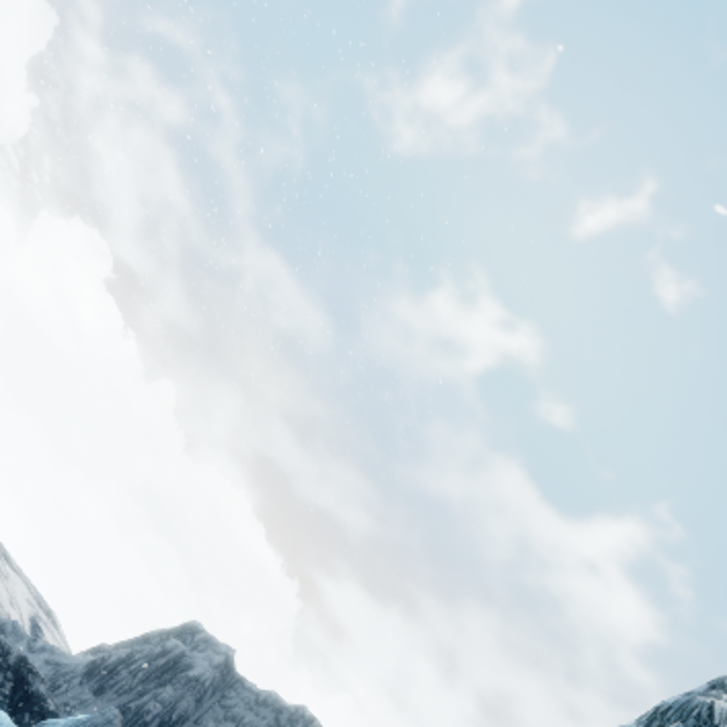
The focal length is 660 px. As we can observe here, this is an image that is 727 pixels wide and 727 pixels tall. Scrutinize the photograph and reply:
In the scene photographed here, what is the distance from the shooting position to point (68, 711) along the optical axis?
31.7m

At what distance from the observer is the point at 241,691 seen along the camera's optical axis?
1483 inches

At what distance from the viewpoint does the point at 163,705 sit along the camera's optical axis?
33576mm

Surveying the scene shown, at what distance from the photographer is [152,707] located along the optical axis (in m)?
33.2

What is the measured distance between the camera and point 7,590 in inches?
2103

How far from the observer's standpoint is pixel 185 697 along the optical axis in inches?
1361

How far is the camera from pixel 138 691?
34032 millimetres

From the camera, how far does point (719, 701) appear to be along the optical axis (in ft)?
70.8

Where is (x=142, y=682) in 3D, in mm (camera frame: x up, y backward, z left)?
(-17052, -34504, 11915)

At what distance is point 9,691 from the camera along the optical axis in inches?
948
